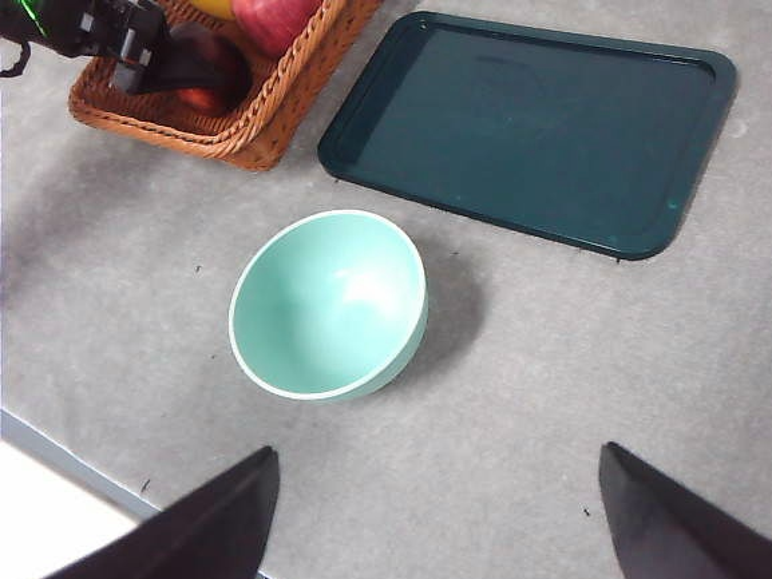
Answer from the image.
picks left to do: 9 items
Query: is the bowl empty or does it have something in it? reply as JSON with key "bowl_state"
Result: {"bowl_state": "empty"}
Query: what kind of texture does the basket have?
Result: The basket has a woven, wicker-like texture.
Query: How far would the fingers have to move in a straight line to touch the dark tray at (535, 127), in mm? Roughly is fine. Tell me briefly.
Result: The dark tray at (535, 127) is 345 millimeters away.
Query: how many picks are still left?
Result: There are 9 items left to pick.
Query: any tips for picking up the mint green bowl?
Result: Grip it gently by the rim and keep it level as you lift.
